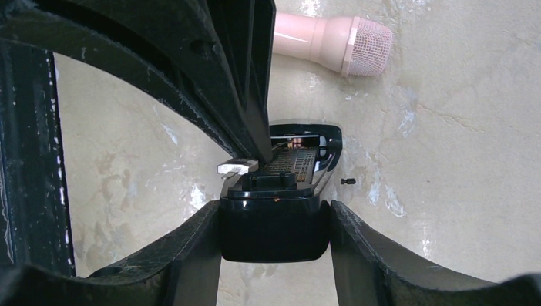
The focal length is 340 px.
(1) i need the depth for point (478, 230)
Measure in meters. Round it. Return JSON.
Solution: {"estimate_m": 0.30}
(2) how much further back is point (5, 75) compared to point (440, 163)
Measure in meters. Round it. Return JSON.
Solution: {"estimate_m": 0.05}
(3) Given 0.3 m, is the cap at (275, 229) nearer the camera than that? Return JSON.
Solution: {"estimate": true}
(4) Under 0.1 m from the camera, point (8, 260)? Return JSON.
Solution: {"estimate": false}
